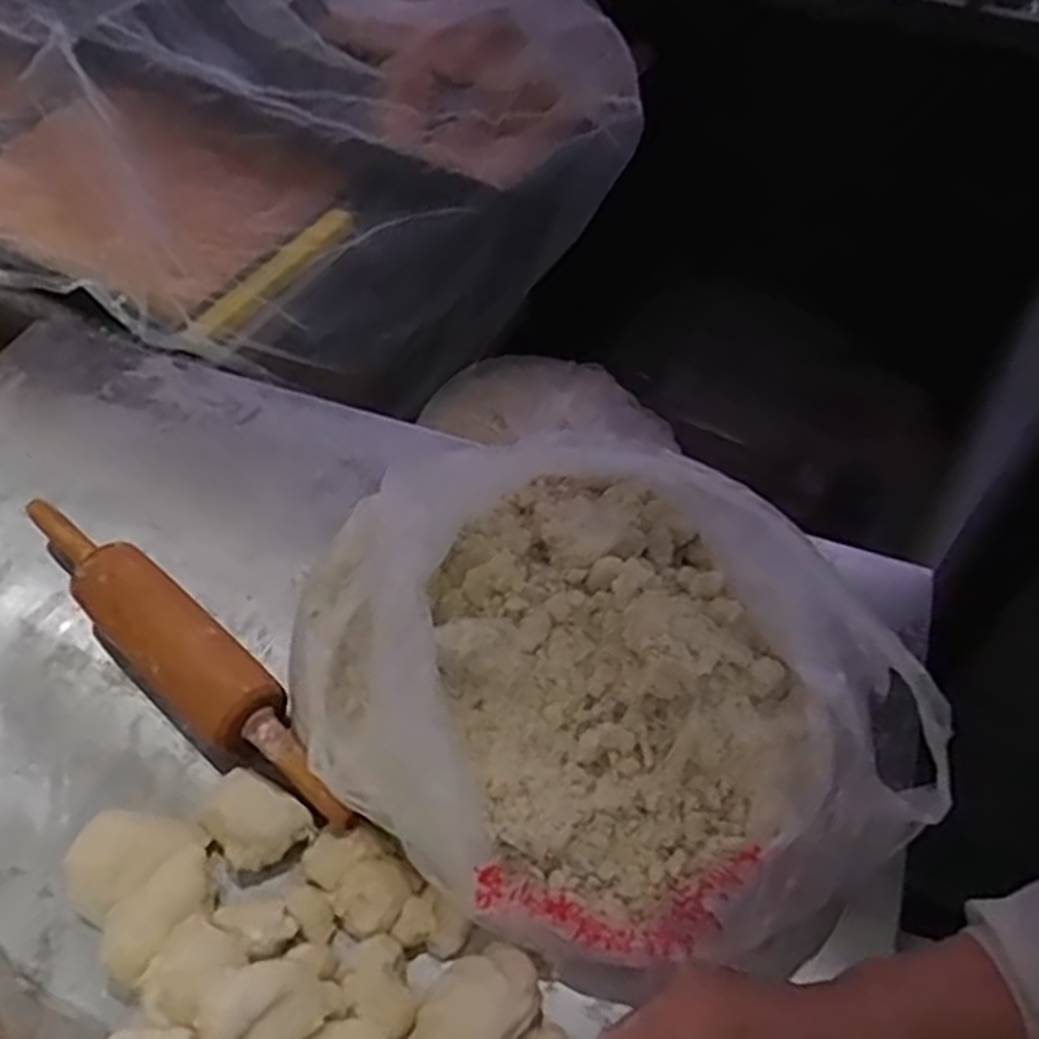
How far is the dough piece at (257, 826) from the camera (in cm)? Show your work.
Opposite edges: (222, 777), (284, 857)
Physical size ~ 5.7 cm
Size in pixels = sqrt((284 - 222)**2 + (857 - 777)**2) = 101 px
Focal length ~ 890 px
Distance = focal length * physical size / size in pixels = 890 * 5.7 / 101 = 50.2 cm
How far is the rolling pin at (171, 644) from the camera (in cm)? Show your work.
Opposite edges: (33, 500), (344, 827)
Physical size ~ 29.0 cm
Size in pixels = sqrt((344 - 33)**2 + (827 - 500)**2) = 451 px
Distance = focal length * physical size / size in pixels = 890 * 29.0 / 451 = 57.2 cm
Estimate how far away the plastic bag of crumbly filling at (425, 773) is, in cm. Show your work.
Opposite edges: (356, 503), (829, 933)
Physical size ~ 38.5 cm
Size in pixels = sqrt((829 - 356)**2 + (933 - 503)**2) = 639 px
Distance = focal length * physical size / size in pixels = 890 * 38.5 / 639 = 53.6 cm
